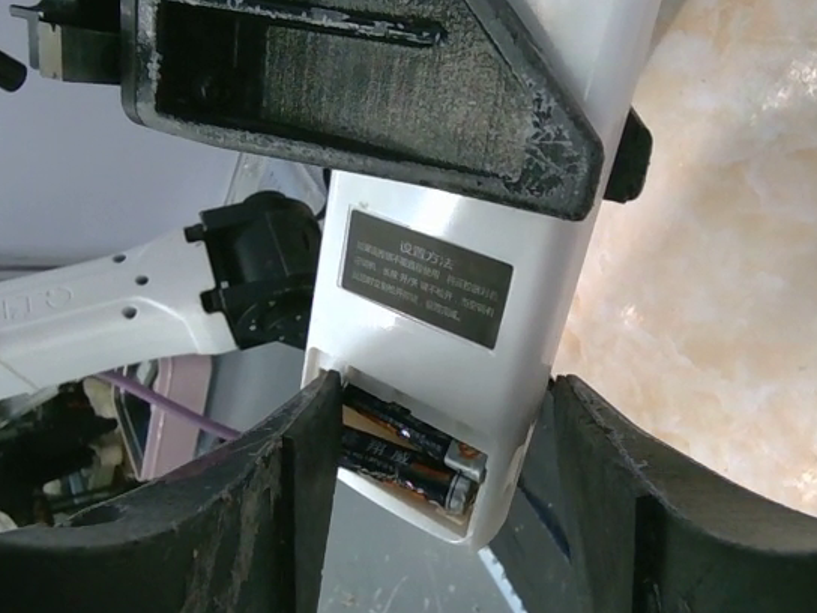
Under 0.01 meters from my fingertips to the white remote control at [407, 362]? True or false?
false
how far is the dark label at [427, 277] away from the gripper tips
3.6 centimeters.
